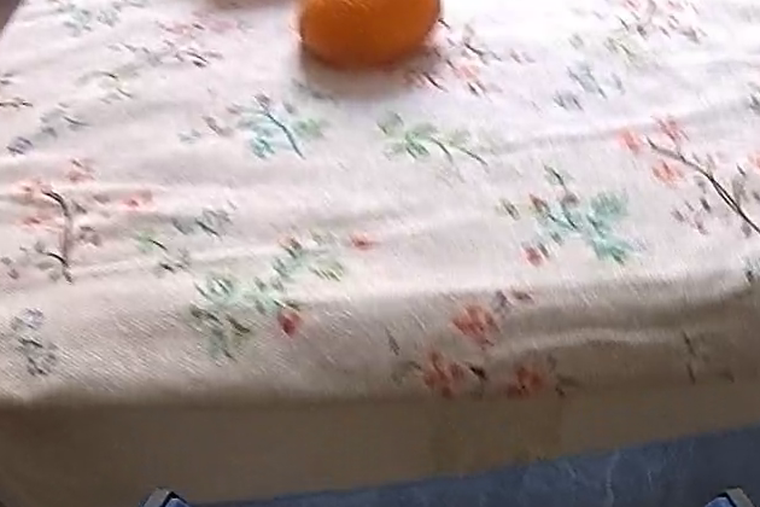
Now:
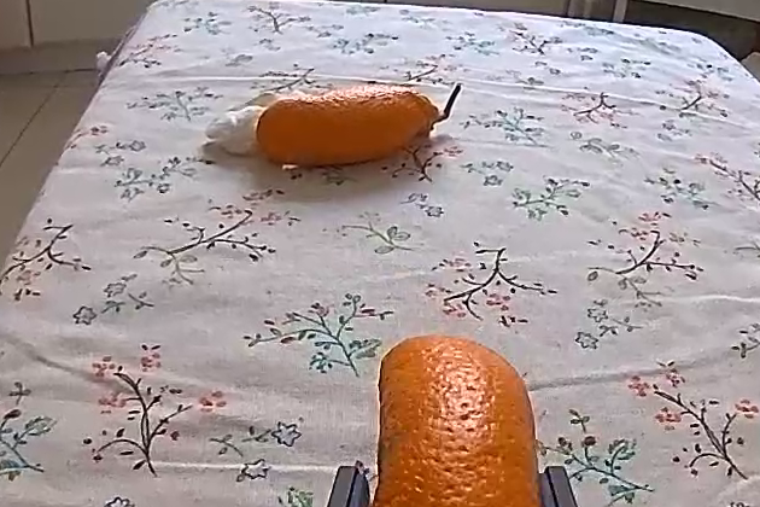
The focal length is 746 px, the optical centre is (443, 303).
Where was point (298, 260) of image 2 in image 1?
[246, 59]
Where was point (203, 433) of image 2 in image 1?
[126, 234]
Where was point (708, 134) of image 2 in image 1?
out of view
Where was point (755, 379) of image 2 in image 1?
out of view
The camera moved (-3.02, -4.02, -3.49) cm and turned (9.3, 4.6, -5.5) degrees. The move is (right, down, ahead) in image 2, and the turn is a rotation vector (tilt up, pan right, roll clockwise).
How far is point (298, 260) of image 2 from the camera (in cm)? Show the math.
In image 1: (246, 59)
Lens distortion: too large to triangulate
Estimated depth: about 31.3 cm
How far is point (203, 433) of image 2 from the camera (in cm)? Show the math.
In image 1: (126, 234)
Lens distortion: too large to triangulate
Estimated depth: about 23.4 cm
